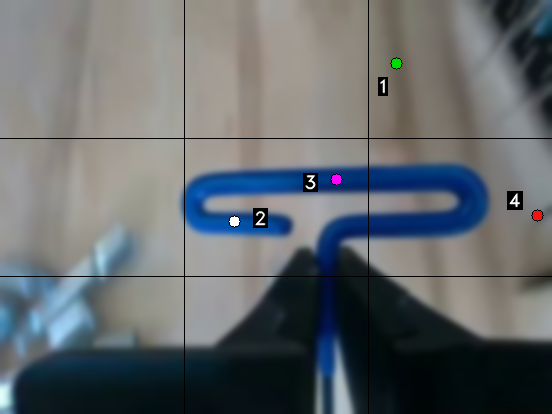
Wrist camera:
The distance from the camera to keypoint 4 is 26.3 cm.
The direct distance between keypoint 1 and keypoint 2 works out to 22.1 cm.
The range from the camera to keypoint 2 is 10.2 cm.
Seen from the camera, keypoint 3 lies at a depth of 9.3 cm.
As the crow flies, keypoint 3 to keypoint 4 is 24.3 cm.
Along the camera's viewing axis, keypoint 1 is 26.8 cm out.
